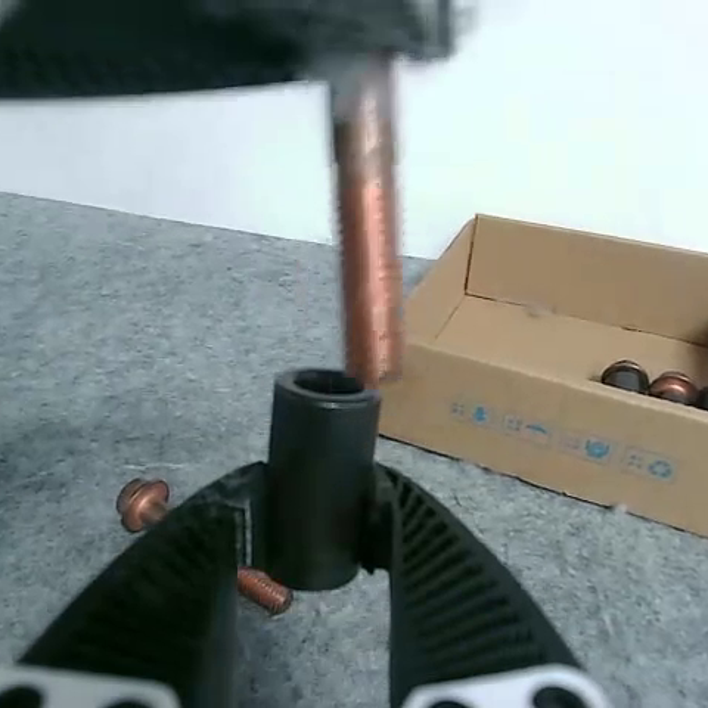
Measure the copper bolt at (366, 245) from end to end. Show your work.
True size ≈ 4.5 cm
Endpoints: (359, 57), (373, 387)
Size in pixels = √((373 − 359)² + (387 − 57)²) = 330 px
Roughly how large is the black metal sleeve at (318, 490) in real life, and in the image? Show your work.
True size ≈ 3.9 cm
Endpoints: (311, 588), (328, 371)
Size in pixels = √((328 − 311)² + (588 − 371)²) = 218 px
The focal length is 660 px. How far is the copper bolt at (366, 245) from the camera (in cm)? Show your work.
Depth = focal length × true size ÷ size in pixels = 660 × 4.5 ÷ 330 = 9.0 cm
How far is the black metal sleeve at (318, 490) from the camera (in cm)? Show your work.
Depth = focal length × true size ÷ size in pixels = 660 × 3.9 ÷ 218 = 11.8 cm
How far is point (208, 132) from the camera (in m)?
0.475
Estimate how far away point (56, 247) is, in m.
0.466
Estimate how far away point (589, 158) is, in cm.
39.4
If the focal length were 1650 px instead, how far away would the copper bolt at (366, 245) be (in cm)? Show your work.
Depth = focal length × true size ÷ size in pixels = 1650 × 4.5 ÷ 330 = 22.5 cm
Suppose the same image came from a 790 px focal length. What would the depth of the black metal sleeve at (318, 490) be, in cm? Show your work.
Depth = focal length × true size ÷ size in pixels = 790 × 3.9 ÷ 218 = 14.1 cm
